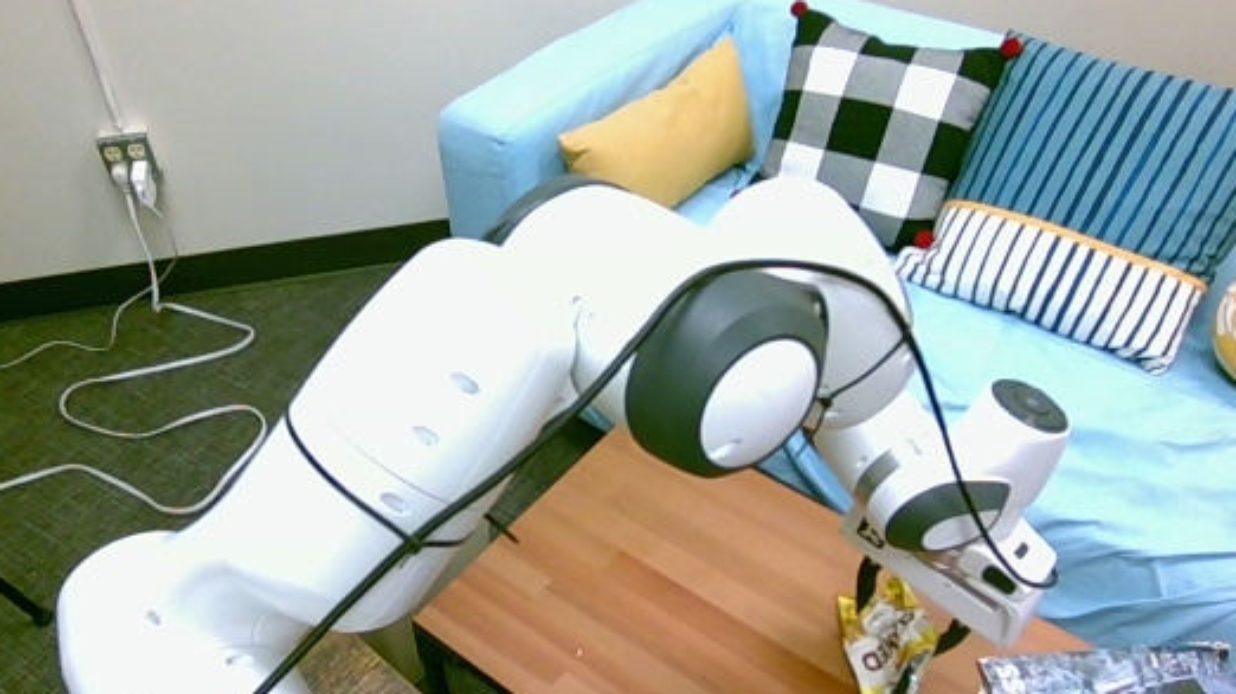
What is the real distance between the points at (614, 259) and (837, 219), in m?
0.13
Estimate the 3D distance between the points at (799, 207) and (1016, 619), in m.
0.53
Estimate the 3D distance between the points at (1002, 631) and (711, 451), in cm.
57.7
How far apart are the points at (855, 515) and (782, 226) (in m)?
0.51
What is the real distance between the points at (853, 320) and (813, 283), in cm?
4.1
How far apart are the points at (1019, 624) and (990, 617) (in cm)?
3.1
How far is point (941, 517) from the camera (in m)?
0.74
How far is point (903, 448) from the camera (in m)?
0.76
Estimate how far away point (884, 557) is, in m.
0.95
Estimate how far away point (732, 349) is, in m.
0.42
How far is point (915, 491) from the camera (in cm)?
74.2
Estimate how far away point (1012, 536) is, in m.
0.84
